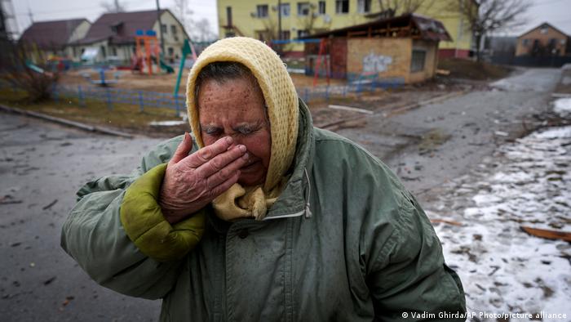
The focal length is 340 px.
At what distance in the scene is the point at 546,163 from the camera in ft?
20.9

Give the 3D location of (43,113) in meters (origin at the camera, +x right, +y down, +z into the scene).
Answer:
(-8.92, -1.76, 12.66)

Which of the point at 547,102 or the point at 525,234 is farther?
the point at 547,102

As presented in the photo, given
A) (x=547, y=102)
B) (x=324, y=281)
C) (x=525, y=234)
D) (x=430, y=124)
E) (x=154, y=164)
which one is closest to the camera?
(x=324, y=281)

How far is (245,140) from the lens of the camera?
1409 mm

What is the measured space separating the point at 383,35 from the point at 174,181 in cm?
2542

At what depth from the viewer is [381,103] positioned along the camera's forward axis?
1500 centimetres

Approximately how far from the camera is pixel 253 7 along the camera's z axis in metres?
44.9

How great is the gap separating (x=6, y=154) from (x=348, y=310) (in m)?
9.22

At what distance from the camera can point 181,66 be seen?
1420cm

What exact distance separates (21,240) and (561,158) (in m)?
8.97

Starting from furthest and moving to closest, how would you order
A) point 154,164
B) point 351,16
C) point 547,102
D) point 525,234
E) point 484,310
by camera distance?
point 351,16
point 547,102
point 525,234
point 484,310
point 154,164

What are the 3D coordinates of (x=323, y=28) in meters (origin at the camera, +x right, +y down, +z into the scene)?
(4.77, -16.67, 43.19)

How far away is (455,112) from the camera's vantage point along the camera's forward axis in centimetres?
1305

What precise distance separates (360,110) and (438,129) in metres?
3.57

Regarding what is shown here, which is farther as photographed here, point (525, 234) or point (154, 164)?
point (525, 234)

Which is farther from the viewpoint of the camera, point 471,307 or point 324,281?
point 471,307

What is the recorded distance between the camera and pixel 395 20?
22422 mm

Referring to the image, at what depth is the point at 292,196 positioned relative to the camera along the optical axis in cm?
137

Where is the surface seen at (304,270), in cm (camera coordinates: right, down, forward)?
(8, 43, 135)

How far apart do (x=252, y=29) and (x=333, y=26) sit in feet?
35.5

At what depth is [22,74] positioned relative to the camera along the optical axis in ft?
49.2

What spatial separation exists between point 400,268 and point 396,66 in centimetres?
2307
